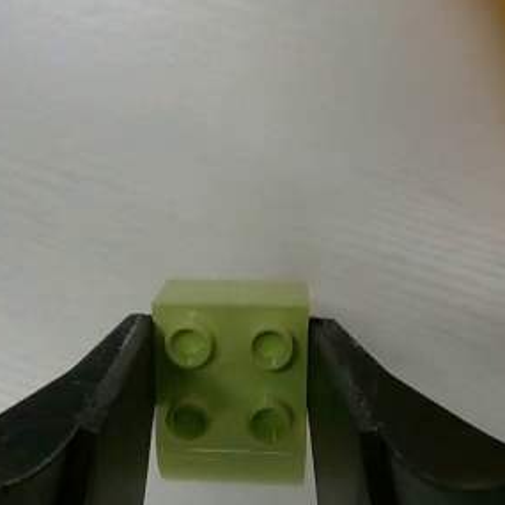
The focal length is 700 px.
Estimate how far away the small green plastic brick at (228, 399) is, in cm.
14.9
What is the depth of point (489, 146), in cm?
19.0
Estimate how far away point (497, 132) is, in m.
0.189
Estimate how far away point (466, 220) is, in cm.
19.2
